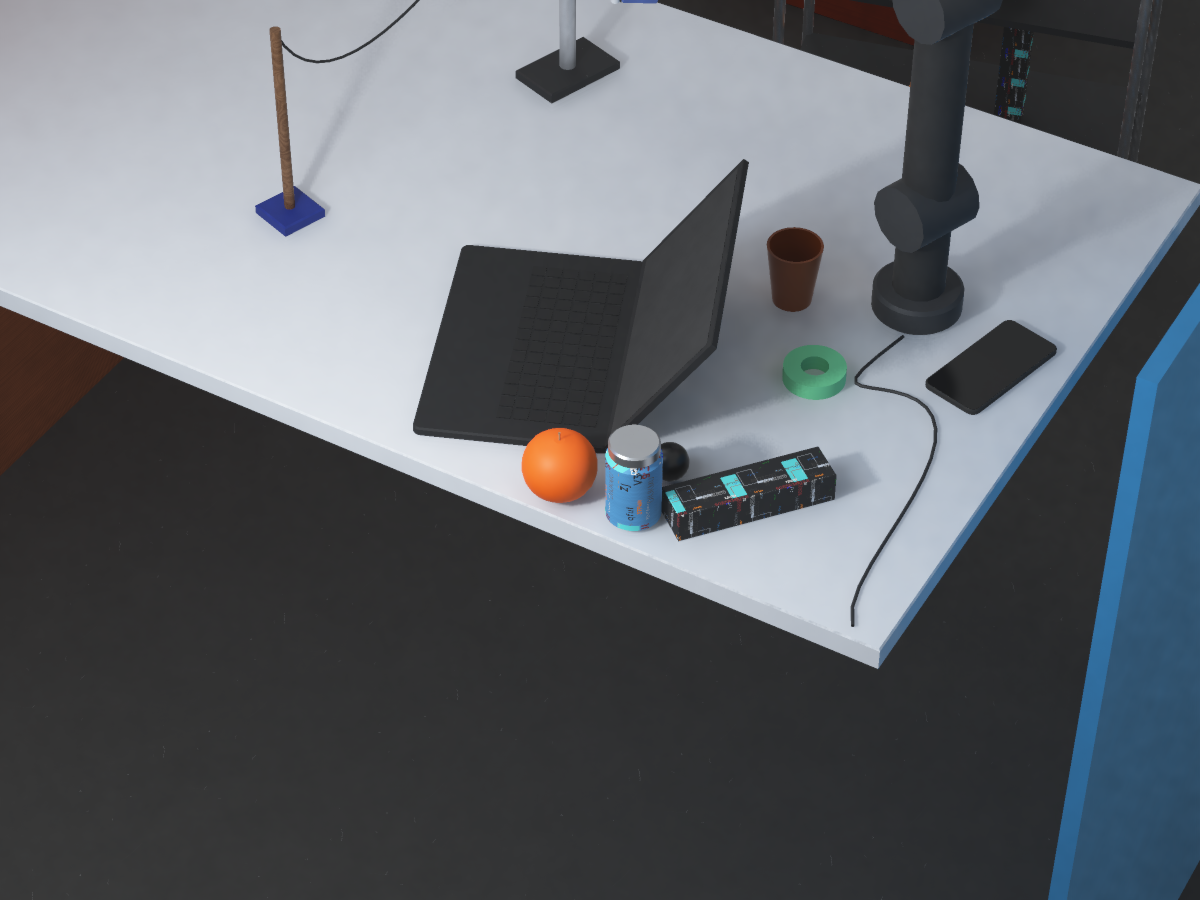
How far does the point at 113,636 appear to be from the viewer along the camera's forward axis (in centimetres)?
420.7

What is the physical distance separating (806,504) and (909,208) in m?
0.36

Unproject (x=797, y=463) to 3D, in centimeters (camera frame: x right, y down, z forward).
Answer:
(21.2, 1.5, 325.2)

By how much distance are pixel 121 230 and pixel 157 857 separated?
85.5cm

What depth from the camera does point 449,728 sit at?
4.09 metres

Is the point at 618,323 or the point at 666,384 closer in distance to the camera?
the point at 666,384

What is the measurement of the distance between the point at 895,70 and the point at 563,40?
1107mm

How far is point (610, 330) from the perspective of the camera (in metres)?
3.45

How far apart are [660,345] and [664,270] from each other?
155 millimetres

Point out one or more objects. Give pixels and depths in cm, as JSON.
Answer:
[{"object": "laptop", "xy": [578, 332], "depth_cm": 344.5}]

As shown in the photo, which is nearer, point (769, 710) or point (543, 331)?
point (543, 331)

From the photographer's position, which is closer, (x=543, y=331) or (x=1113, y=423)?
(x=543, y=331)

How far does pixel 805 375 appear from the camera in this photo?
11.103ft

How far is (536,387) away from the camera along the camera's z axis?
133.00 inches

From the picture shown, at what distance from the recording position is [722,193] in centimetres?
341.5

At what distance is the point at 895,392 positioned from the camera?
338.8 cm

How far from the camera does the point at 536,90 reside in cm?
379.2

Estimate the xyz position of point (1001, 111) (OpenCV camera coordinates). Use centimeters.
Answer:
(61.5, -51.9, 463.2)
